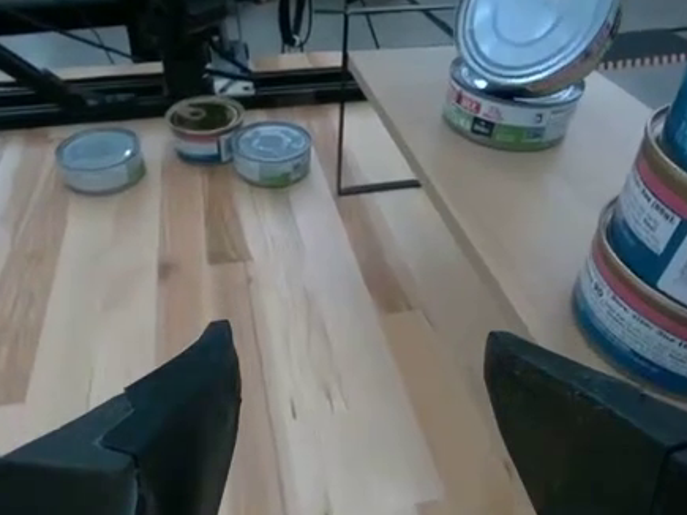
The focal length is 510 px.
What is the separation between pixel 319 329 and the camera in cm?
40.5

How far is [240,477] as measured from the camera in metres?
0.312

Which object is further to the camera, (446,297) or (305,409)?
(446,297)

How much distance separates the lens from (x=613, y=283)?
7.72 inches

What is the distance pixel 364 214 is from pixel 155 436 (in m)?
0.466

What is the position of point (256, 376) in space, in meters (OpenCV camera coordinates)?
(-0.064, 0.087, 0.368)

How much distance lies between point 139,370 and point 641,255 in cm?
32.4

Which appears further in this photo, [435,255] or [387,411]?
[435,255]

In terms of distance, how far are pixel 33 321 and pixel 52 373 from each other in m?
0.060

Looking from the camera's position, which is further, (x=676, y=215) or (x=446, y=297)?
(x=446, y=297)

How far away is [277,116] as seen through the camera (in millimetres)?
668

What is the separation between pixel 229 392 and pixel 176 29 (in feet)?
1.943

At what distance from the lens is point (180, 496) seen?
0.231ft

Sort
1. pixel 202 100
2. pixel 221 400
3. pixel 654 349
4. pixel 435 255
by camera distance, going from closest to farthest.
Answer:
1. pixel 221 400
2. pixel 654 349
3. pixel 435 255
4. pixel 202 100

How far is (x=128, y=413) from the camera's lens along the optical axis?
6.6 cm

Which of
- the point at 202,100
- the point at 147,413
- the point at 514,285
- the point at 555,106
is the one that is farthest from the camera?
the point at 202,100

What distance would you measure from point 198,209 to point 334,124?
0.773 ft

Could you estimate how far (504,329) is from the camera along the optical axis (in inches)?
16.34

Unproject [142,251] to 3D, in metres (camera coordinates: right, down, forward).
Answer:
(-0.184, -0.005, 0.460)

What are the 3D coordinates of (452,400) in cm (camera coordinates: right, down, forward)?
(7.7, 10.1, 36.4)

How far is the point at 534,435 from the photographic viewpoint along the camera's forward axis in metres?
0.087

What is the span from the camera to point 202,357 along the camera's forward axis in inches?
3.45

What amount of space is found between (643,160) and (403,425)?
23.0cm
